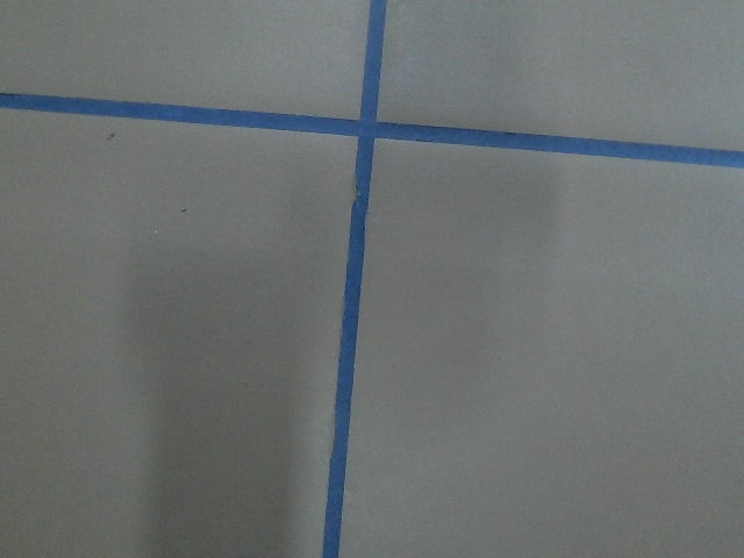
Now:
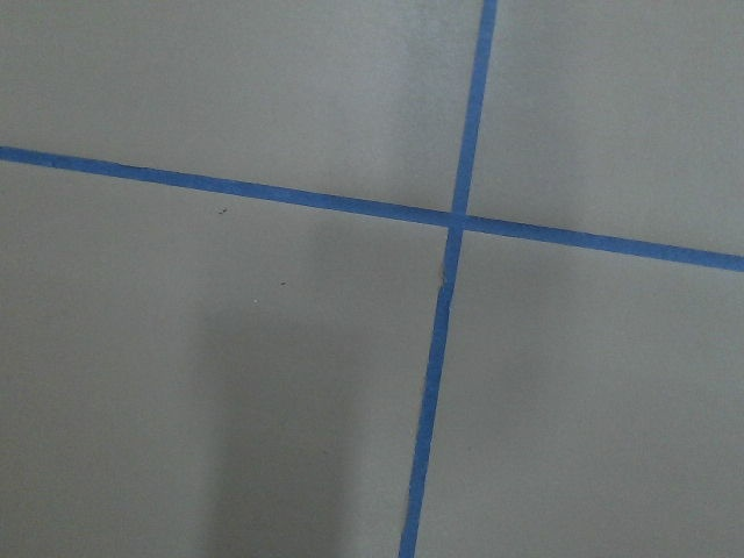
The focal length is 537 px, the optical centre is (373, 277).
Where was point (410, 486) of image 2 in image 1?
[337, 411]
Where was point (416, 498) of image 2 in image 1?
[344, 422]
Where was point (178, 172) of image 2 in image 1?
[57, 96]
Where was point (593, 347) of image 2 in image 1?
[516, 252]
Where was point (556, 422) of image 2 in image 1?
[482, 333]
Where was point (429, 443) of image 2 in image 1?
[353, 365]
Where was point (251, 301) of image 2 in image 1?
[151, 232]
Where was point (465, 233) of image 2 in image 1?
[376, 141]
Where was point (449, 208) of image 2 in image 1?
[357, 116]
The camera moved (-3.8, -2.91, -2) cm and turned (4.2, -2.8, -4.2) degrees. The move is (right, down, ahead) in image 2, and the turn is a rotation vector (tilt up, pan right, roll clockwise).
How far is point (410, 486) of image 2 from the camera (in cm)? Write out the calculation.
Match in image 1: (337, 411)
Lens distortion: small
Without the rotation = (337, 411) rotated by (-4.2, 2.8, 4.2) degrees = (351, 451)
Disparity in x = 351 - 410 = -59 px
Pixels from centre = 351 - 373 = -22 px
Depth = (focal length · move right - pixels from centre · move ahead) / disparity = (537 · (-3.8) - (-22) · (-2)) / (-59) = (-2040.6 - 44) / (-59) = -2084.6 / (-59) = 35.3 cm
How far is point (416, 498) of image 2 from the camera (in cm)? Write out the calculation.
Match in image 1: (344, 422)
Lens distortion: small
Without the rotation = (344, 422) rotated by (-4.2, 2.8, 4.2) degrees = (358, 463)
Disparity in x = 358 - 416 = -58 px
Pixels from centre = 358 - 373 = -15 px
Depth = (focal length · move right - pixels from centre · move ahead) / disparity = (537 · (-3.8) - (-15) · (-2)) / (-58) = (-2040.6 - 30) / (-58) = -2070.6 / (-58) = 35.7 cm
